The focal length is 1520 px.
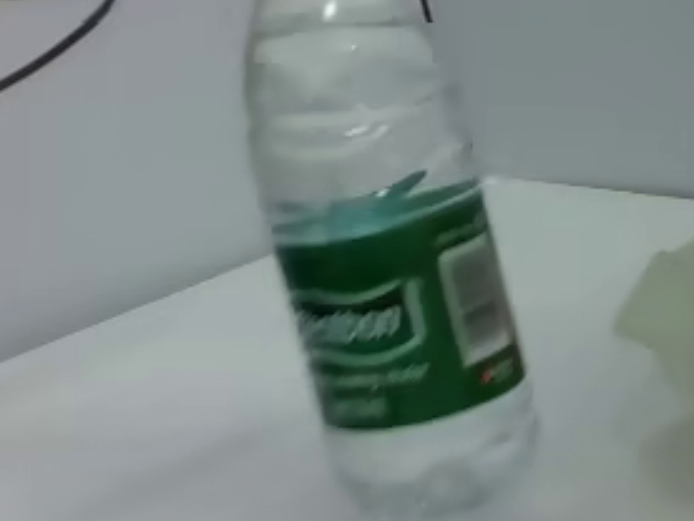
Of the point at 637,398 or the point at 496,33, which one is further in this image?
the point at 496,33

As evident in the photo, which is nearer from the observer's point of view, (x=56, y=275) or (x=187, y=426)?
(x=187, y=426)

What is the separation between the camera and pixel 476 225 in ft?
1.327

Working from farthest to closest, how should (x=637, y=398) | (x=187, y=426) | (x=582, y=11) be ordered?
1. (x=582, y=11)
2. (x=187, y=426)
3. (x=637, y=398)

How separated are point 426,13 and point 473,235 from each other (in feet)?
2.014

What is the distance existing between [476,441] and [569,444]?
0.523 feet

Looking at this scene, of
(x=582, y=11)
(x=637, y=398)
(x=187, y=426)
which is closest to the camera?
(x=637, y=398)

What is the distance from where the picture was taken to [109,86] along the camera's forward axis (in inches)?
36.24

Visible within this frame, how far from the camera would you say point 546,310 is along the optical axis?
71.8 centimetres

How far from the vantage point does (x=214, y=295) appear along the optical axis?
3.001ft

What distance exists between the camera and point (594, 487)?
0.523 meters

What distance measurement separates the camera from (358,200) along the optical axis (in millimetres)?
392

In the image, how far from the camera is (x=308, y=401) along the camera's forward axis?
692 mm

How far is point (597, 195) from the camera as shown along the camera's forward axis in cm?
89.2

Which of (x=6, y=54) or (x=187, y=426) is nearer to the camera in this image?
(x=187, y=426)

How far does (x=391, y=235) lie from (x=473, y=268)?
0.027 meters

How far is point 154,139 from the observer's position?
3.074ft

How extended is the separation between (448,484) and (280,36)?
0.423 ft

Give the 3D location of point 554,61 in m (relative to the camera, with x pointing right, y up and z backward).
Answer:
(0.122, 0.118, -0.891)

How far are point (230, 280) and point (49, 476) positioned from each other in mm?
267

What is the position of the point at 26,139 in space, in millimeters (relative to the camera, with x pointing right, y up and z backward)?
(-185, 70, -906)

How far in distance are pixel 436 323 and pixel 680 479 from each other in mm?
152

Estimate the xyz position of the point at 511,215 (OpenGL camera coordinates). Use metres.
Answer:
(0.098, 0.027, -0.904)
